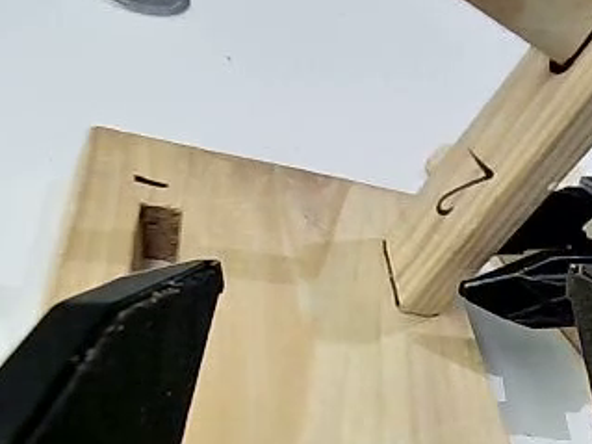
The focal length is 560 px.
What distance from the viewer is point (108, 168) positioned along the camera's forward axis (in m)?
0.205

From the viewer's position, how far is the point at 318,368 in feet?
0.581

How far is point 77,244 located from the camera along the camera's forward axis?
18.4 cm

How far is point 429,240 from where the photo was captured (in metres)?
0.202

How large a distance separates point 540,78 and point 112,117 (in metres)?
0.179

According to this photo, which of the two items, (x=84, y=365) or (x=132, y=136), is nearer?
(x=84, y=365)

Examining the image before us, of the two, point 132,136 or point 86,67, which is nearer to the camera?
point 132,136

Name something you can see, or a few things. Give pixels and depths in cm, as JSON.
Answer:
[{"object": "board", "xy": [279, 376], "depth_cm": 17.2}]

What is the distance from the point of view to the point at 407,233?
213 millimetres

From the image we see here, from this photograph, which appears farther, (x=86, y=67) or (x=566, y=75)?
(x=86, y=67)

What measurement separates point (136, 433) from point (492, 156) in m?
0.146

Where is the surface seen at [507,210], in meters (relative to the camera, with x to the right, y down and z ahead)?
(0.072, -0.004, 0.182)

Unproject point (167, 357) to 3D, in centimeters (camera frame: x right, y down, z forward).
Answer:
(-1.8, 1.9, 8.5)

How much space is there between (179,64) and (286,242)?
141mm

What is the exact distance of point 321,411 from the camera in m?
0.167

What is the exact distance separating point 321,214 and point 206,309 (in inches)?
4.94

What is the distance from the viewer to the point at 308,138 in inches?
11.74

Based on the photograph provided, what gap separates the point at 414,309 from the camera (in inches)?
7.98
